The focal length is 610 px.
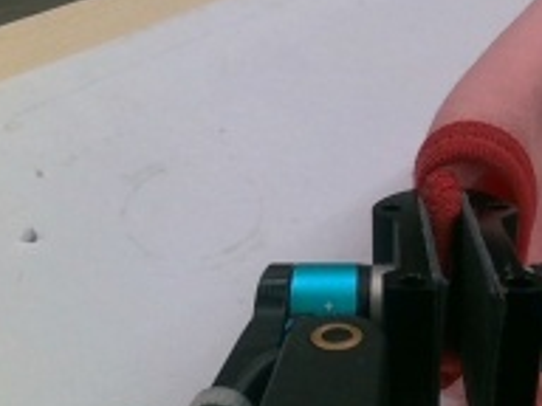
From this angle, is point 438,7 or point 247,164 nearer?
point 247,164

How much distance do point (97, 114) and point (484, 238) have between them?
0.215 meters

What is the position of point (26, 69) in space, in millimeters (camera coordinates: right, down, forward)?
(-107, -60, 302)

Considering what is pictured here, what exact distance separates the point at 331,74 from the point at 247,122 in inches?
2.14

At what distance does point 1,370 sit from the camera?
18.8 cm

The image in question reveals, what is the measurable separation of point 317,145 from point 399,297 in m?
0.181

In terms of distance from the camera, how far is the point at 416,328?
8.2 cm

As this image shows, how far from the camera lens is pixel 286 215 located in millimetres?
230

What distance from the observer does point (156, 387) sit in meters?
0.181

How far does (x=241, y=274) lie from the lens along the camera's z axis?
0.210 meters

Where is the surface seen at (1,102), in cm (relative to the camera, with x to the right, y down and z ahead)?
(-11.0, -4.1, 28.2)

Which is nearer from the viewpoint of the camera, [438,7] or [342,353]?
[342,353]

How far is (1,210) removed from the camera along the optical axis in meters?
0.236

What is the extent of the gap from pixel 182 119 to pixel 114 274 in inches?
3.34

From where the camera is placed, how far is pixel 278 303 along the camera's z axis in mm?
90

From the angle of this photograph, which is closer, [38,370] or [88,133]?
[38,370]

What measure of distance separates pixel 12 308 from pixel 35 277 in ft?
0.041

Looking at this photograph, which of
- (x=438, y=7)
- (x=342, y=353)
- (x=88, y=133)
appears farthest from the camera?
(x=438, y=7)

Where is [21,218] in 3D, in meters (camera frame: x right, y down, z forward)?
(-0.085, 0.006, 0.232)

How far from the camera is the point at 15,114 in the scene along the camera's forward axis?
27.6cm

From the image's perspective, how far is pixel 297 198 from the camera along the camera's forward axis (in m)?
0.236

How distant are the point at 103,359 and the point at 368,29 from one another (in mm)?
221

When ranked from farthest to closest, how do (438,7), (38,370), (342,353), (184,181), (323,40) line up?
(438,7)
(323,40)
(184,181)
(38,370)
(342,353)
